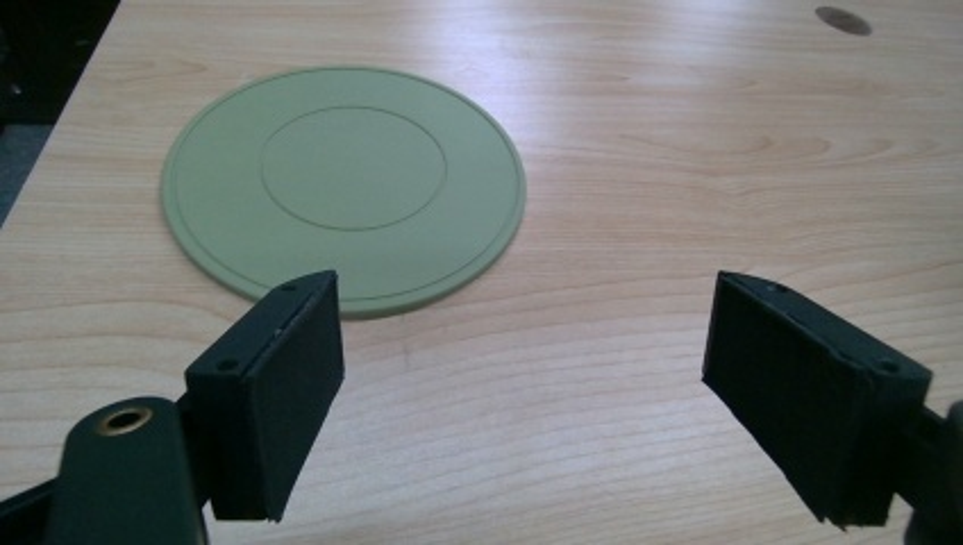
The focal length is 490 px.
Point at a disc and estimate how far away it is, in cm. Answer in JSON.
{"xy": [344, 185], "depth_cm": 21.7}
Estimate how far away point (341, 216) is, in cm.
20.6
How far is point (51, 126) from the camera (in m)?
1.036
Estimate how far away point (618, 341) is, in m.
0.195
